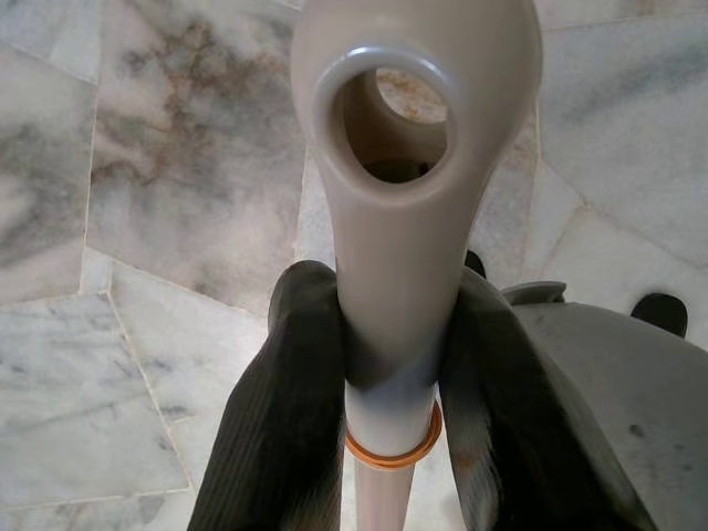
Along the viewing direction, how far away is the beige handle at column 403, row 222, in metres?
about 0.061 m
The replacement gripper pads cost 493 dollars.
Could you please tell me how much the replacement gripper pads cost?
493 dollars.
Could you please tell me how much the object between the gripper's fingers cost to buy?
I'm sorry, but I can't tell its cost from a photo.
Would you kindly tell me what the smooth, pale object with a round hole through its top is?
It appears to be the end of a long handle, with the hole likely for hanging it up.
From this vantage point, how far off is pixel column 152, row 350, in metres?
about 0.685 m
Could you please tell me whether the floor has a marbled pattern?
Yes, it does.
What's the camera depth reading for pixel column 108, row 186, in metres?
about 0.669 m
